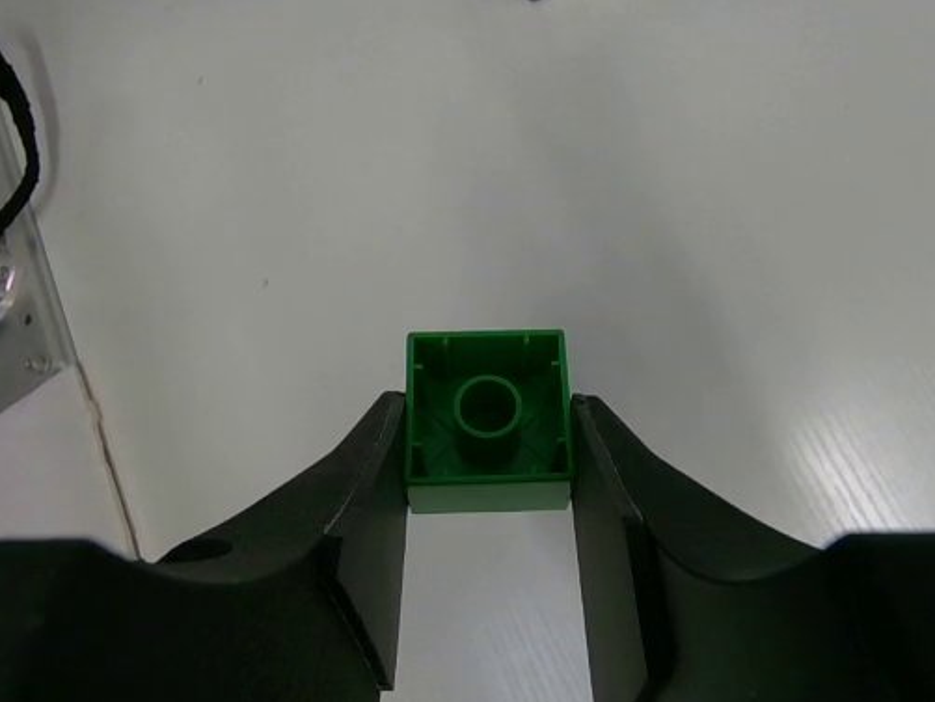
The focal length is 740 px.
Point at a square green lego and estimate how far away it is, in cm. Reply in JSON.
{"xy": [488, 390], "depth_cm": 14.3}
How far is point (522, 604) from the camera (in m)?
0.33
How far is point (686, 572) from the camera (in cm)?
6.0
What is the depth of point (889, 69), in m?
0.31
